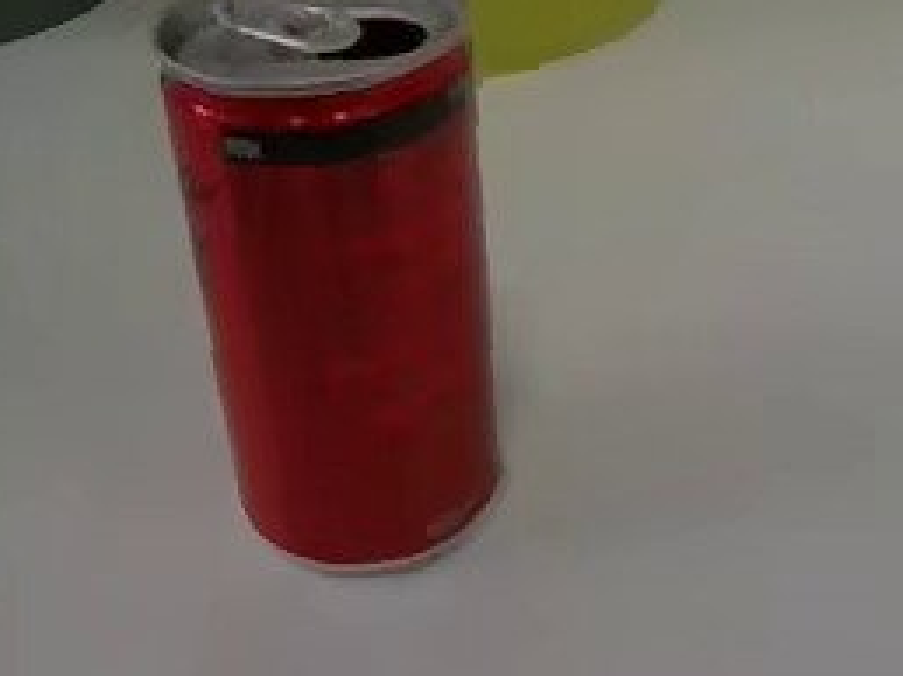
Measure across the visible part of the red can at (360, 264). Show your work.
Real span ≈ 4.7 cm
Opposite edges: (206, 281), (481, 251)
Span in pixels = √((481 − 206)² + (281 − 251)²) = 277 px
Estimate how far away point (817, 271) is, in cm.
33.5
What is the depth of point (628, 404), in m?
0.296
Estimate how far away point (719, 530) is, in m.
0.261
